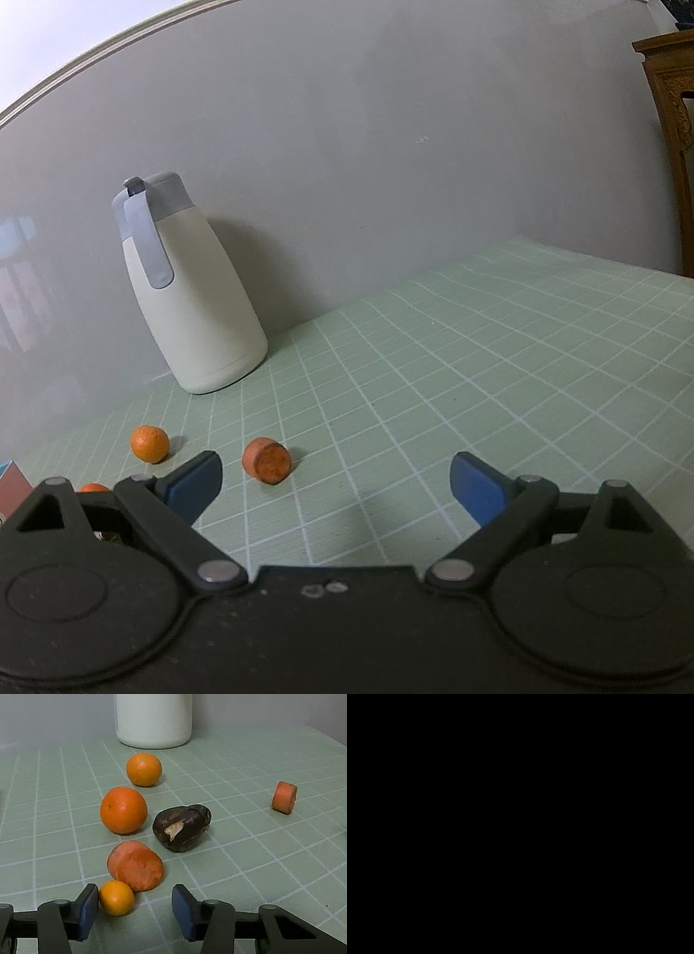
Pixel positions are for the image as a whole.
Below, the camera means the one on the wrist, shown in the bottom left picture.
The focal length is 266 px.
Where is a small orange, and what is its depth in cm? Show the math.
Location: (116, 898)
Opposite edges: (107, 881), (126, 914)
Size in the image = √((126 - 107)² + (914 - 881)²) = 38 px
True size ≈ 2.3 cm
Distance = focal length × true size / size in the image = 266 × 2.3 / 38 = 16.1 cm
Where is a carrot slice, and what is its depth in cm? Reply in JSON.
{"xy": [283, 797], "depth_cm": 22.9}
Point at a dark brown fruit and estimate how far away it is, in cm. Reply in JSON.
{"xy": [181, 827], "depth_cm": 18.7}
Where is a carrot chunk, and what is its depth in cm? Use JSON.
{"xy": [135, 865], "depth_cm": 16.6}
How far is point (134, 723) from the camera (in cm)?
37.8
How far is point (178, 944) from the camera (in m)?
0.139
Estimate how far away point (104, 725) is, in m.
0.472
